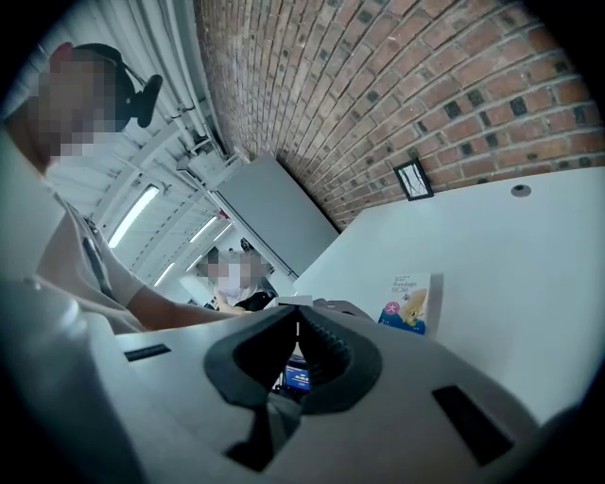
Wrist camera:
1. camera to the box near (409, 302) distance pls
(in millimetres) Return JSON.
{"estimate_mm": 222}
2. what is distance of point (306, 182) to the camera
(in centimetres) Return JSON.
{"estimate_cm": 109.5}
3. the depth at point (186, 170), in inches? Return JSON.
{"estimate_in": 68.5}
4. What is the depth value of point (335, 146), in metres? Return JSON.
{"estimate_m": 0.625}
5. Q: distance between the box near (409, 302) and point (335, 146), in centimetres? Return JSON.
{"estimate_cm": 71.6}
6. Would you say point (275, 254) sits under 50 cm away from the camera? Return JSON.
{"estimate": false}
